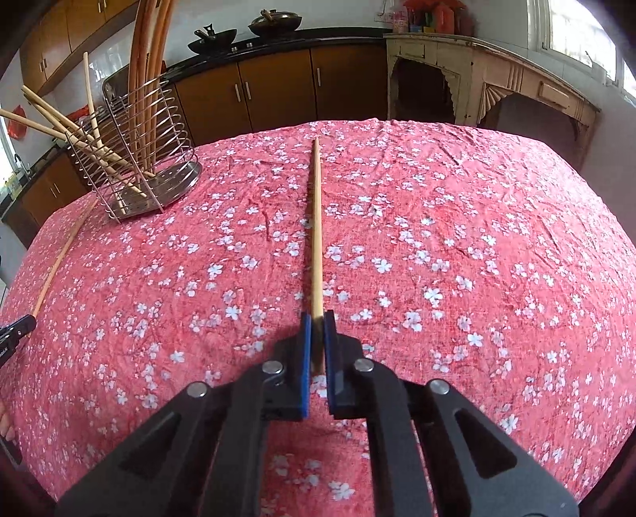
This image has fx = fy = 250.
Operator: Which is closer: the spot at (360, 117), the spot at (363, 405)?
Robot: The spot at (363, 405).
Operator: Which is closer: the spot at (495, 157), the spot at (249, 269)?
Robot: The spot at (249, 269).
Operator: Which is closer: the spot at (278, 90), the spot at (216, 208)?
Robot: The spot at (216, 208).
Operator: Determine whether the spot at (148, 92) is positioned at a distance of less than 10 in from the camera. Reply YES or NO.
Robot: YES.
